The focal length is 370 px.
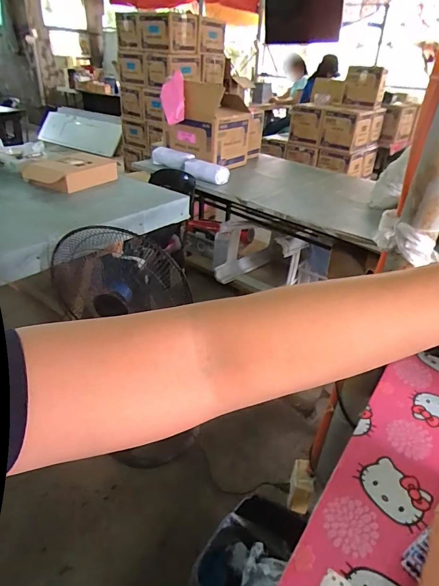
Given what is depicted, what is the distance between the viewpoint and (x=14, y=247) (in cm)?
99.6

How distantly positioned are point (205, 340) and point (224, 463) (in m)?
1.278

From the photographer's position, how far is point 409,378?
0.640 meters

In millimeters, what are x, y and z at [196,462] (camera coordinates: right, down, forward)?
(-85, 618, 1339)

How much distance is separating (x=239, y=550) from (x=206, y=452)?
411mm

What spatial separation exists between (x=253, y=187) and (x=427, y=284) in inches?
69.47

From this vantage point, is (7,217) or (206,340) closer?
(206,340)

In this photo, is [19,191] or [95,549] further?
[19,191]

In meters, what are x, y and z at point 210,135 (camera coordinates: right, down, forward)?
(-0.050, -0.851, 1.988)

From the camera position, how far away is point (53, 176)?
4.354ft

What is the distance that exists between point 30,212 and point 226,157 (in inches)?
50.81

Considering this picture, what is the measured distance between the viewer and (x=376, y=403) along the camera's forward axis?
59.3 centimetres

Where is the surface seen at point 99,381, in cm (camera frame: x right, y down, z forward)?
(-6.7, 4.9, 20.4)

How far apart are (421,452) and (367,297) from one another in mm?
417

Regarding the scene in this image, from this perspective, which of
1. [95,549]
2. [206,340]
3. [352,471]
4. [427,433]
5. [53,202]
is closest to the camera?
[206,340]

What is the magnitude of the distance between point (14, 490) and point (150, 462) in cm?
45.6

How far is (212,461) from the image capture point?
1.350 m

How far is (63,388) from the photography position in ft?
0.654

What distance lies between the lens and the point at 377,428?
0.553 meters

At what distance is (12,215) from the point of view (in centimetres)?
119.6

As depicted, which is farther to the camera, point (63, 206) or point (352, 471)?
point (63, 206)

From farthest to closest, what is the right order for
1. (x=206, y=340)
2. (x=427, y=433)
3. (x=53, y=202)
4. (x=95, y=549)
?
1. (x=53, y=202)
2. (x=95, y=549)
3. (x=427, y=433)
4. (x=206, y=340)

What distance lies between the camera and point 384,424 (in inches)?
22.00
